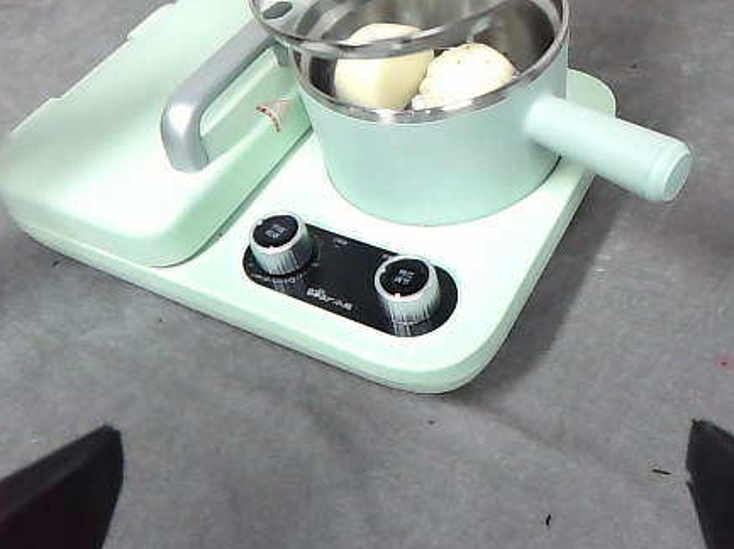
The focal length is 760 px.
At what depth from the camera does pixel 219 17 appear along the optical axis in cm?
56.0

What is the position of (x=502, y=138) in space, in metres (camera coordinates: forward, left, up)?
(0.399, -0.072, 0.072)

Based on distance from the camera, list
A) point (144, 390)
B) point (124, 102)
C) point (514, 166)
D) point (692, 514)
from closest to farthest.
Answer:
1. point (692, 514)
2. point (514, 166)
3. point (144, 390)
4. point (124, 102)

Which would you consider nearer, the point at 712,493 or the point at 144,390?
the point at 712,493

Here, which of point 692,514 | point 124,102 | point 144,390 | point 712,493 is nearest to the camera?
point 712,493

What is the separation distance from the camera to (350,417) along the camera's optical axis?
435 millimetres

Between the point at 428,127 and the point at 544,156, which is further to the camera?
the point at 544,156

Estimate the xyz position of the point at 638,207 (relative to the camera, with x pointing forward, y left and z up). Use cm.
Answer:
(49.3, -17.8, 4.4)

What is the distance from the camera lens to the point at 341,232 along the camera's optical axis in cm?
45.6

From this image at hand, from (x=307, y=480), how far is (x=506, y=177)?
19.8 cm

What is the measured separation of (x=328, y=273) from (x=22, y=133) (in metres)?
0.237

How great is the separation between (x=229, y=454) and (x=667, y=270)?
280 millimetres

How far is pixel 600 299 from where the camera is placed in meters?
0.453

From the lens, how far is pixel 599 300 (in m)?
0.453

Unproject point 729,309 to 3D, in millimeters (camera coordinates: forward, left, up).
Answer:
(432, -208, -20)

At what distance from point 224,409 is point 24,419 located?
12.6cm

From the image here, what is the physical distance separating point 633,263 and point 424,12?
19.6 centimetres

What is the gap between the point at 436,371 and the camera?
0.386 metres

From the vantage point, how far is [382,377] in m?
0.402

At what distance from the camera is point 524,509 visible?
0.382 m

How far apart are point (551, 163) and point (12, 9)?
64.9 cm

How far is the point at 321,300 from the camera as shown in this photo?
423 millimetres
